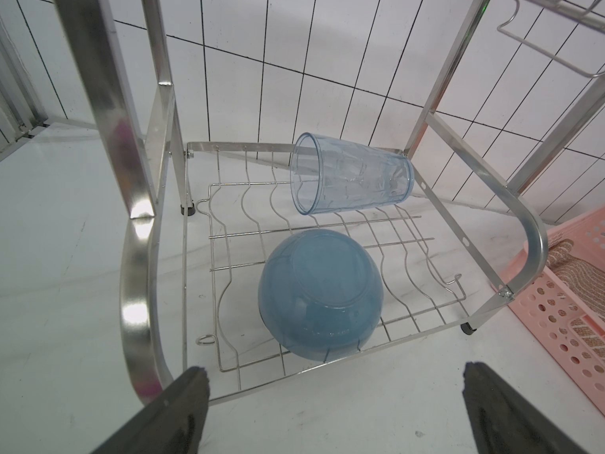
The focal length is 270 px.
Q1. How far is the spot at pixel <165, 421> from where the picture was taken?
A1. 7.2 cm

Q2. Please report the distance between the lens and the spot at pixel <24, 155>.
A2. 35.3 cm

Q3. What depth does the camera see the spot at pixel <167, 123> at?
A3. 20.8 cm

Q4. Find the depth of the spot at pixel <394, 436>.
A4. 23.3 cm

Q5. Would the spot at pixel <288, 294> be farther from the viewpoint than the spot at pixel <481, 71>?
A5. Nope

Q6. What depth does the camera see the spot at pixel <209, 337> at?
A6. 25.7 cm

